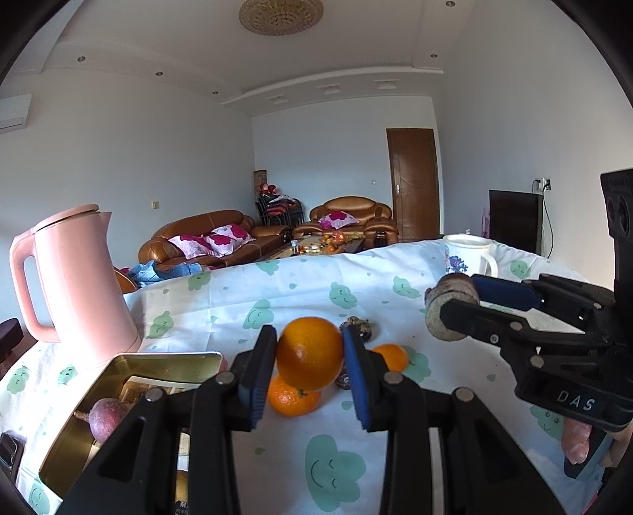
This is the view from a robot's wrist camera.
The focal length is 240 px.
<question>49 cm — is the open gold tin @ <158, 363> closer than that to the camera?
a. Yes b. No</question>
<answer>a</answer>
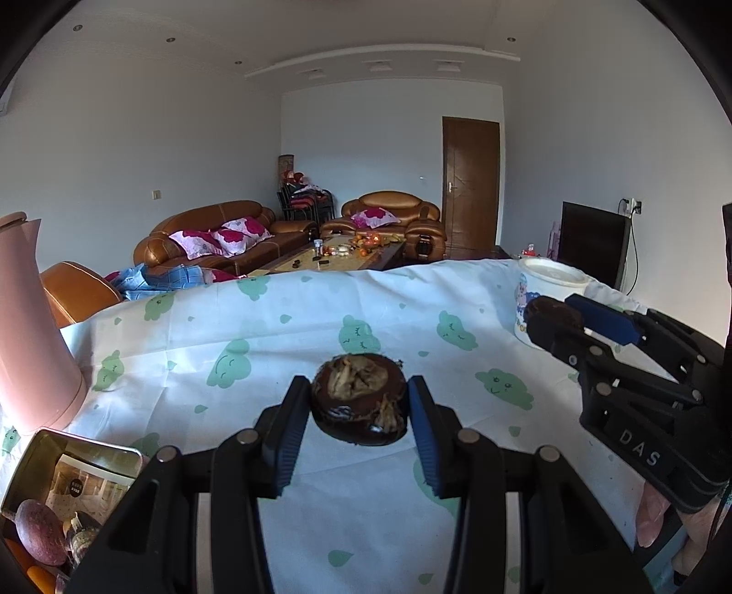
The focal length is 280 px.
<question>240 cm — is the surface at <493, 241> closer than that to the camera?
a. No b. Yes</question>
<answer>a</answer>
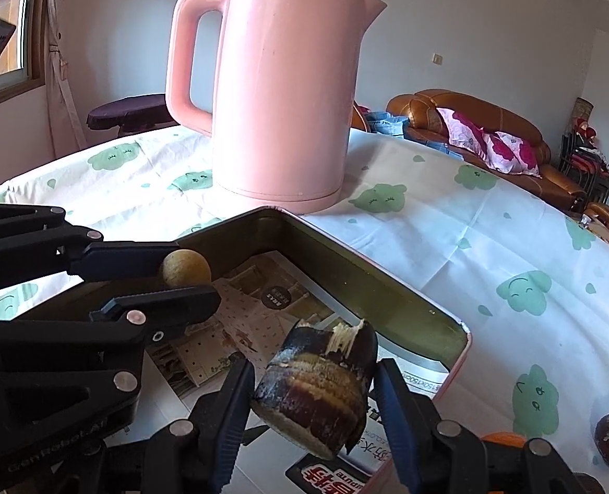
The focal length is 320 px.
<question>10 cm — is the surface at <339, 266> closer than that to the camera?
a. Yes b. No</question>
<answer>b</answer>
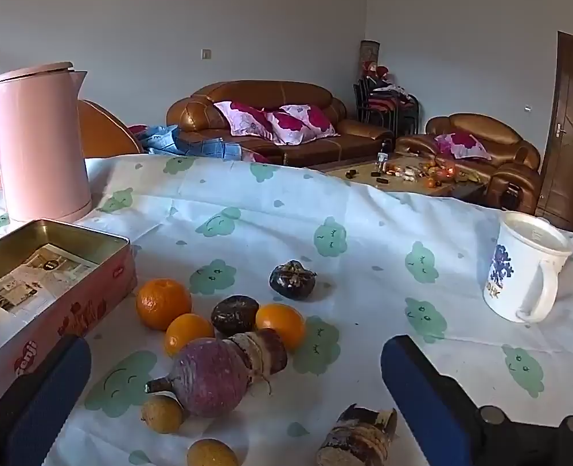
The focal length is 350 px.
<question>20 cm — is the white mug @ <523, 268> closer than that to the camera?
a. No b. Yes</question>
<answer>a</answer>
